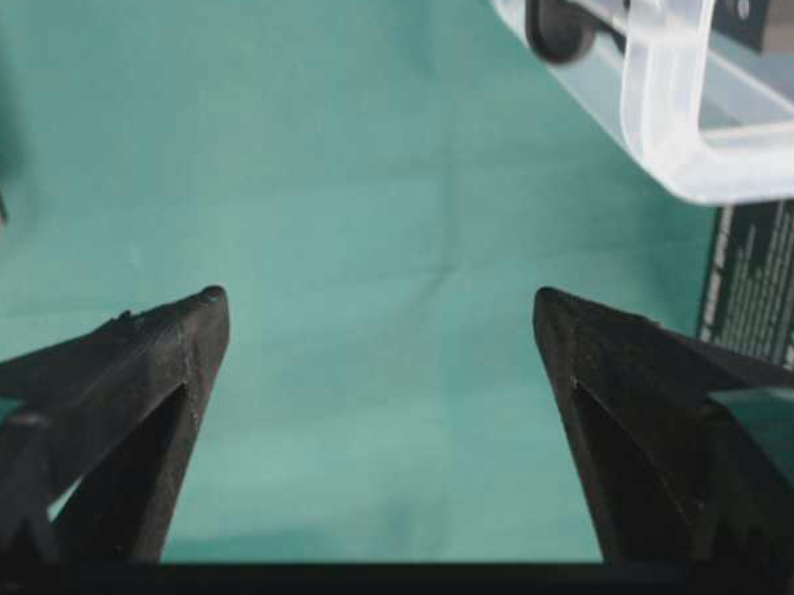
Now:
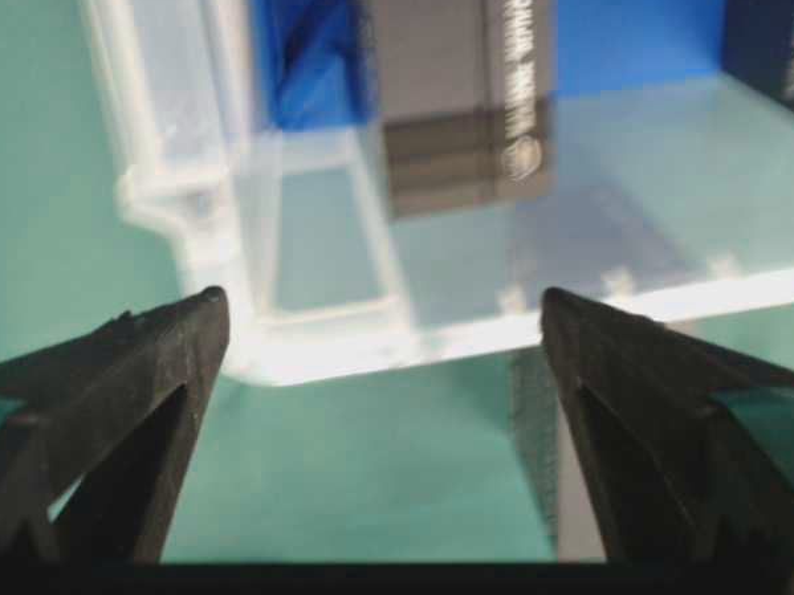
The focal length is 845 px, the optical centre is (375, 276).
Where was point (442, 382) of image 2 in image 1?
[637, 288]
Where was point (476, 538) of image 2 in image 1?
hidden
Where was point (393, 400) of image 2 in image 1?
hidden
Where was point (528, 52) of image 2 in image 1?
out of view
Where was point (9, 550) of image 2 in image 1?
on the gripper
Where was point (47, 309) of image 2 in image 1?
[255, 186]
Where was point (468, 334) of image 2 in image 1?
out of view
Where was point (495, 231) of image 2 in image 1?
out of view
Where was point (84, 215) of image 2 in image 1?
[313, 81]
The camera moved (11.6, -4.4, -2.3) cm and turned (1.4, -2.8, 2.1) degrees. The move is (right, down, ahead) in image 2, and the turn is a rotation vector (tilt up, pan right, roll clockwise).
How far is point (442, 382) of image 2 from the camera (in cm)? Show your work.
Match in image 1: (637, 288)
Lens distortion: small
Without the rotation = (637, 288) rotated by (-1.4, 2.8, -2.1) degrees = (684, 298)
Shift in x = 684 - 442 = 242 px
Pixels from centre = 684 - 375 = 309 px
Depth = (focal length × move right - pixels from centre × move ahead) / shift = (845 × 11.6 - 309 × (-2.3)) / 242 = (9802 - (-710.7)) / 242 = 10512.7 / 242 = 43.4 cm
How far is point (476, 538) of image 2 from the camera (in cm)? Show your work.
Match in image 1: hidden, so can't triangulate
Depth ≈ 48.6 cm
